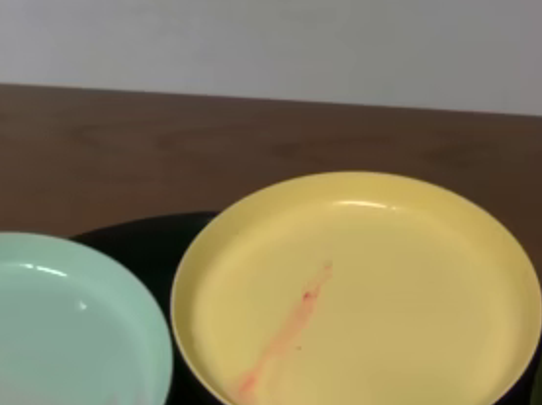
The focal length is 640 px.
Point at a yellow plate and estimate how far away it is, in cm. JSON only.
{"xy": [357, 296], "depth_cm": 33.9}
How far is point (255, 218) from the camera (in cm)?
38.2
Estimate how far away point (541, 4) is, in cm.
53.7
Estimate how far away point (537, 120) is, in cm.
58.3
